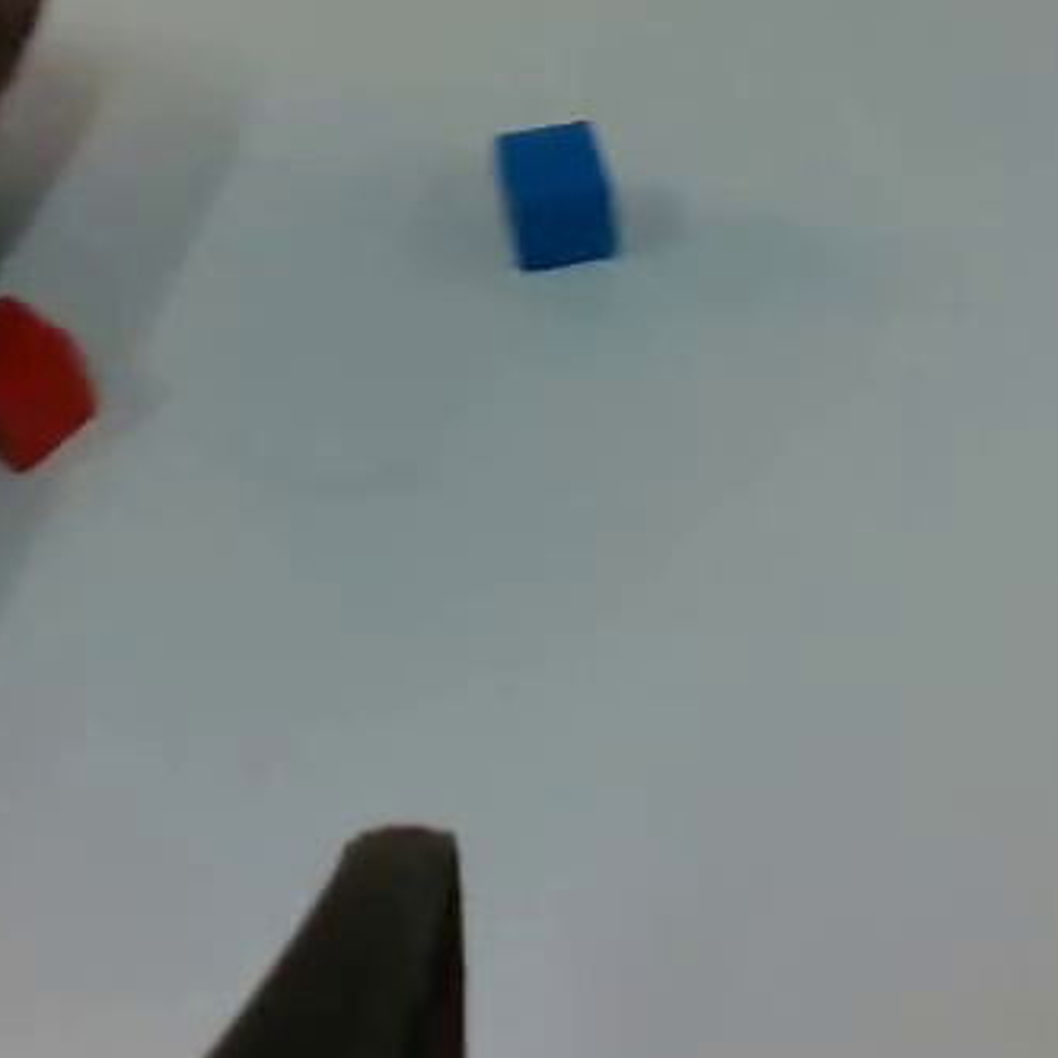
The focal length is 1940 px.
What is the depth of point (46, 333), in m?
0.506
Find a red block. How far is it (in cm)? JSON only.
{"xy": [14, 384], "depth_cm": 49.7}
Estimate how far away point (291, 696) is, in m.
0.462
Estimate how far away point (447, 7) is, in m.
0.633
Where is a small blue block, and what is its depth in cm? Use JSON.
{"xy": [552, 195], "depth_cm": 53.2}
